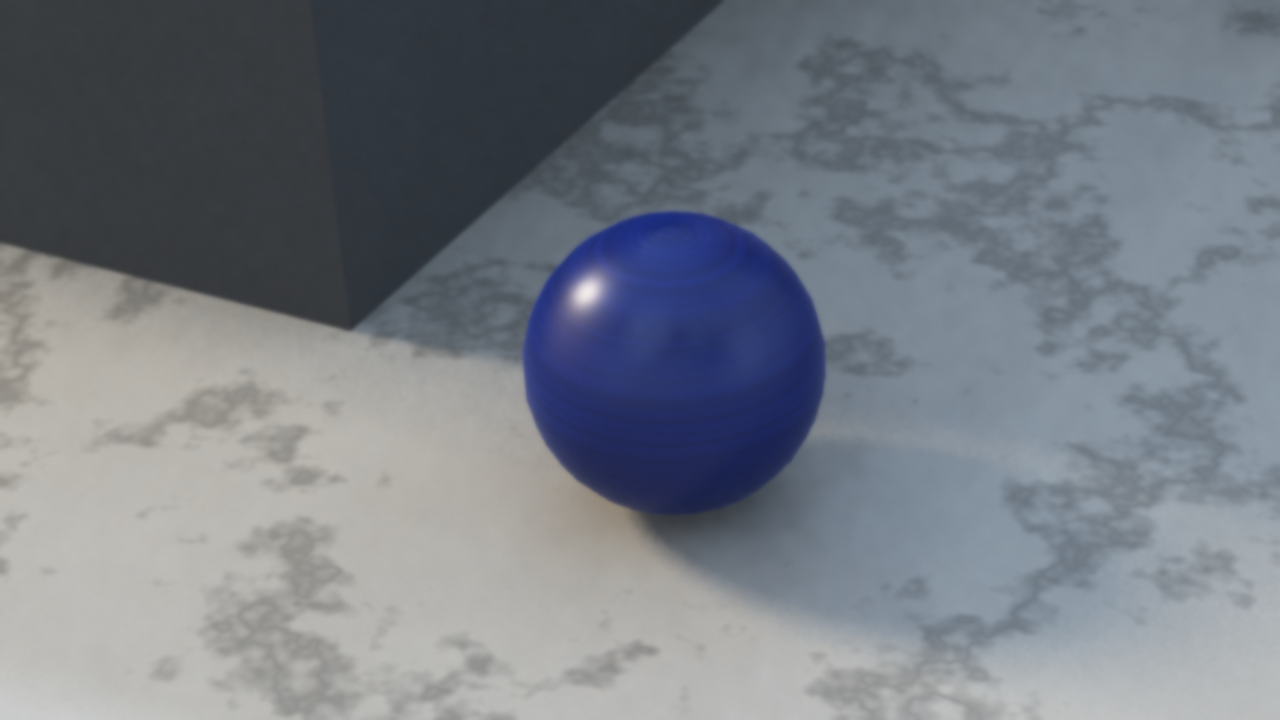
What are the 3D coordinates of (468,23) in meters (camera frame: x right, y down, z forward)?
(-0.029, -0.056, 0.404)

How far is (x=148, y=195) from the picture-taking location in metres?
0.398

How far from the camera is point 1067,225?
412 millimetres

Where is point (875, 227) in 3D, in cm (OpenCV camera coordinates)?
(4.0, -2.3, 41.4)

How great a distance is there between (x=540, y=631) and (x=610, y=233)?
5.5 cm

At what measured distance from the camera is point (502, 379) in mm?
378

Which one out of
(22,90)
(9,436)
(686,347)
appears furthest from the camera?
(22,90)

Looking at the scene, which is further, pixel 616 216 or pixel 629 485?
pixel 616 216

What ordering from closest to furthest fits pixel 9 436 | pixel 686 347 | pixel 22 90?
pixel 686 347
pixel 9 436
pixel 22 90

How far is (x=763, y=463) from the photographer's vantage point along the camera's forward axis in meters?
0.329

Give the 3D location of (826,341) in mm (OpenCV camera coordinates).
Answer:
(30, -3, 384)

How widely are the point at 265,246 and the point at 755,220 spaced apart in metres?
0.085

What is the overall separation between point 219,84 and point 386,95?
0.027 meters

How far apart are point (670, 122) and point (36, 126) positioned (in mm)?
117

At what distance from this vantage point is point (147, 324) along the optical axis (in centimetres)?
39.6

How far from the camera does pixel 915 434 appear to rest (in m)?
0.361

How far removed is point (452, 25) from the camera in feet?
1.311

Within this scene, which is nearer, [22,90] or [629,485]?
[629,485]

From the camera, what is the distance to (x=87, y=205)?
15.99 inches

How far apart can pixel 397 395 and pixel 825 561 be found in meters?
0.078

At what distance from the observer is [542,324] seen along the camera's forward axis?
0.330m

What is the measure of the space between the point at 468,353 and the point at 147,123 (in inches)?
2.53

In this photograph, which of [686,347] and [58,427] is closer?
[686,347]
